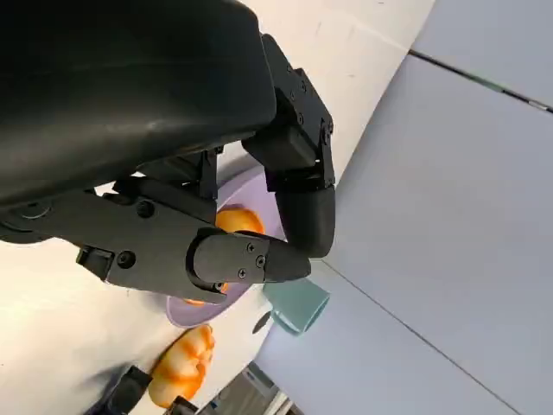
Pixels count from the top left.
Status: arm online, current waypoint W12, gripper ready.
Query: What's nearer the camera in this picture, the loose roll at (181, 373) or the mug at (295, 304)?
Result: loose roll
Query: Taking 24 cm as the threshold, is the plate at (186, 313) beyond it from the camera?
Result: yes
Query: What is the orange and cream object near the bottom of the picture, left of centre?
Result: A bread roll
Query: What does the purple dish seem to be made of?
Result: It seems to be made of plastic.
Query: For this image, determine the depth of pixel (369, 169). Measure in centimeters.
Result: 57.7
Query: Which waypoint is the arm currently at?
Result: The arm is currently at waypoint W12.
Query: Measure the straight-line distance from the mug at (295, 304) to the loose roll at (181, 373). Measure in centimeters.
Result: 20.8
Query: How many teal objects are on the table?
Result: One
